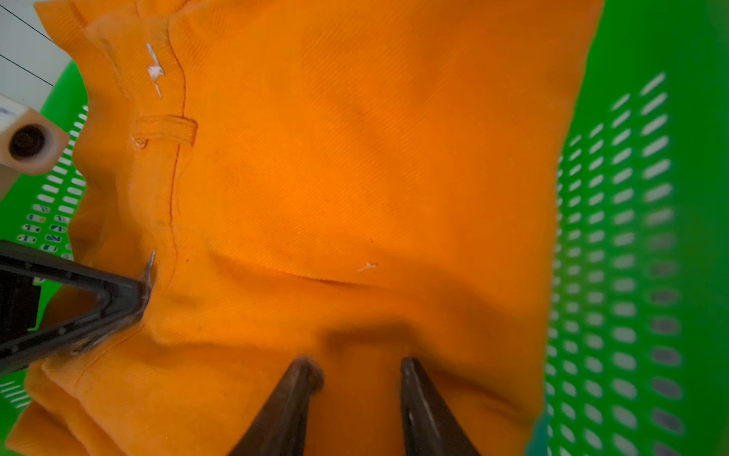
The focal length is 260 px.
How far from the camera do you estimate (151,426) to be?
112 mm

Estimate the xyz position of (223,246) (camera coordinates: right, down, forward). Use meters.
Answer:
(-0.060, 0.008, 0.114)

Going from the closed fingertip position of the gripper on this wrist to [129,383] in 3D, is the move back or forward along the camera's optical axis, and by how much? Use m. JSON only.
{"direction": "forward", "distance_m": 0.025}

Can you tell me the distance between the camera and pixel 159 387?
0.380ft

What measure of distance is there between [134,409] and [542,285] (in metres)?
0.183

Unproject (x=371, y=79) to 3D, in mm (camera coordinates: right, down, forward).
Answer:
(5, -47, 87)

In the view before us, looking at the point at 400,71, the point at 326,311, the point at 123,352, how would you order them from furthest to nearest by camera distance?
the point at 123,352 → the point at 326,311 → the point at 400,71

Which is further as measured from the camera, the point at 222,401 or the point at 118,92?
the point at 118,92

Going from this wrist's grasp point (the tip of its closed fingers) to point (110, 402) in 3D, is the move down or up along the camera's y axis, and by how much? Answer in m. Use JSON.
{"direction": "down", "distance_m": 0.025}

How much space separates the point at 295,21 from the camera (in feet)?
0.290

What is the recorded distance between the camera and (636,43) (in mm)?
79

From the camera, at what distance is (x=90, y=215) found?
175mm

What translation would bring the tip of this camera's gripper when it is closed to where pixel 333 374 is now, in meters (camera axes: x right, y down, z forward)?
(-0.010, 0.004, 0.008)

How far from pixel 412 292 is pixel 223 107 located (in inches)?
4.23

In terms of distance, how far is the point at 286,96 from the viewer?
0.096 metres

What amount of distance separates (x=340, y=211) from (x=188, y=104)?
86mm

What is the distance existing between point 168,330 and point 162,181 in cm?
6.6

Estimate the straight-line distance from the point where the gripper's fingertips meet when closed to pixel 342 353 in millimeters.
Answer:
12

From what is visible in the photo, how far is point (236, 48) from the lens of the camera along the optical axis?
10.2cm

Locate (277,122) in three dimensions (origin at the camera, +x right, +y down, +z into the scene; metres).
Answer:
(-0.031, -0.039, 0.100)

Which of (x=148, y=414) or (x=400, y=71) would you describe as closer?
(x=400, y=71)

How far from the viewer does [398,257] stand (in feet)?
0.330

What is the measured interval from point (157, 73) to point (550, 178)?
0.174m

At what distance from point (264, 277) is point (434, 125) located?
90 millimetres

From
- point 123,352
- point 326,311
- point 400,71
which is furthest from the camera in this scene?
point 123,352

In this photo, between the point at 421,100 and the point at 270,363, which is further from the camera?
the point at 270,363

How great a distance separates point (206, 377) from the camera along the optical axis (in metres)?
0.113
